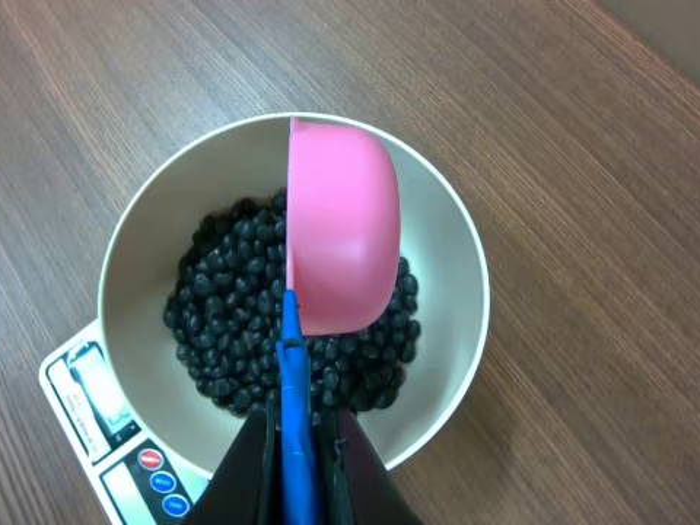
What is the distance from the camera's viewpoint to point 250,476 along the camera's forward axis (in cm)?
6.5

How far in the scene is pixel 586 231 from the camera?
1.046ft

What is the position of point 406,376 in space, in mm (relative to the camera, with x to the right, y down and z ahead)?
(28, 58, 241)

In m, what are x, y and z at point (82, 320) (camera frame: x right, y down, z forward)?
(-0.177, 0.038, 0.296)

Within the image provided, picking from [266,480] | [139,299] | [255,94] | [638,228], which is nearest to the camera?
[266,480]

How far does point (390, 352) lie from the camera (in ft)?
0.797

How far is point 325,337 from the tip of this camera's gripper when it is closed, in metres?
0.152

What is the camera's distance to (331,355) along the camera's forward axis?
241 mm

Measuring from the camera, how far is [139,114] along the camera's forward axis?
341 mm

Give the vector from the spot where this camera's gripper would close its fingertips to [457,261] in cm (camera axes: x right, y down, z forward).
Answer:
(5.7, -3.5, 12.6)

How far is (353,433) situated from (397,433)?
13.2cm

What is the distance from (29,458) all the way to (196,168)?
21.0 cm

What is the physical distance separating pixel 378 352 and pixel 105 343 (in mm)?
128

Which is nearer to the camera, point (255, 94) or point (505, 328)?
point (505, 328)

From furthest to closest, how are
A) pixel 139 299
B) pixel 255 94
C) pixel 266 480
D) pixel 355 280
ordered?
1. pixel 255 94
2. pixel 139 299
3. pixel 355 280
4. pixel 266 480

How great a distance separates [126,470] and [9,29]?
365 mm

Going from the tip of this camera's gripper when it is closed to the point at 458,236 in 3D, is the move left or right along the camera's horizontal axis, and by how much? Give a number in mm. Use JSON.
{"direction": "right", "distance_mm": 57}

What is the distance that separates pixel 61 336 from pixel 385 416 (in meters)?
0.216

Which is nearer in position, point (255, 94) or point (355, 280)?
point (355, 280)

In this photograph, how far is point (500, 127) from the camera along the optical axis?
340mm

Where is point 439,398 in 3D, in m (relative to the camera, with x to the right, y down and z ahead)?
(0.037, 0.056, 0.200)

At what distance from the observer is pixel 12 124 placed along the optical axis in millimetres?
338

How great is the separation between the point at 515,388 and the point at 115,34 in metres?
0.393

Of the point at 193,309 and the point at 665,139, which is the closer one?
the point at 193,309

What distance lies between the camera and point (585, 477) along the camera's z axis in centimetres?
27.6

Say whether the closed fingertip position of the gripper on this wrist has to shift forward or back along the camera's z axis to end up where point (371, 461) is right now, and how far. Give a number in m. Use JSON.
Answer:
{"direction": "back", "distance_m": 0.023}

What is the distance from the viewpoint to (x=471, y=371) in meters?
0.191
